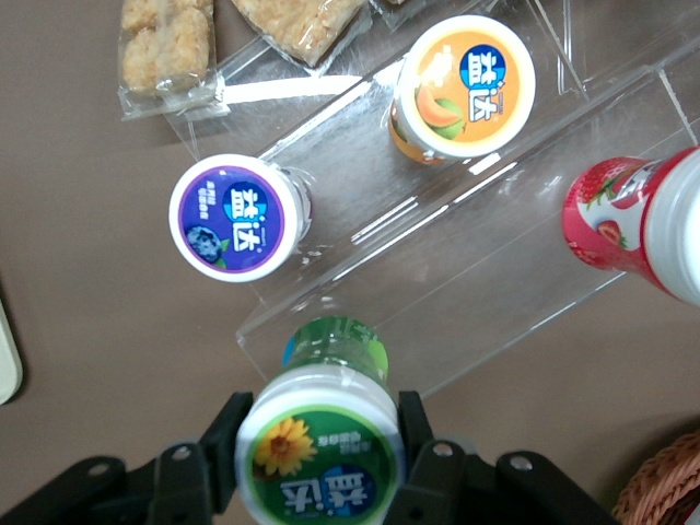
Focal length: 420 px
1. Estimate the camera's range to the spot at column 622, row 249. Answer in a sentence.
The spot at column 622, row 249 has a depth from the camera of 5.9 inches.
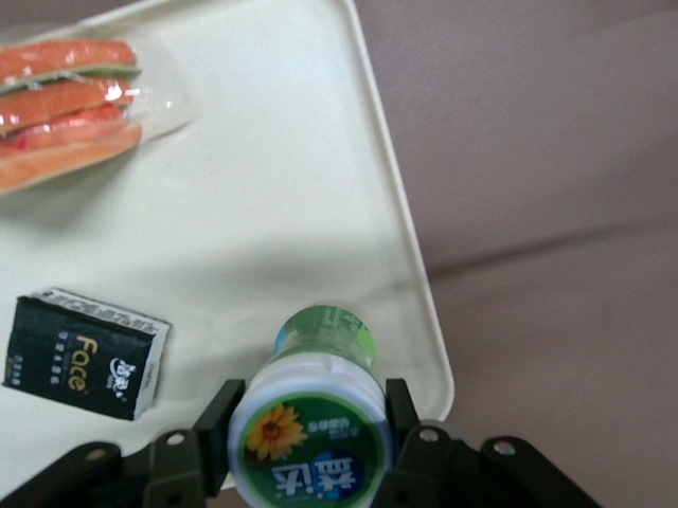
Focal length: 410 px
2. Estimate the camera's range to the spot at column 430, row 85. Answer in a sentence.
The spot at column 430, row 85 has a depth from the camera of 8.4 inches.
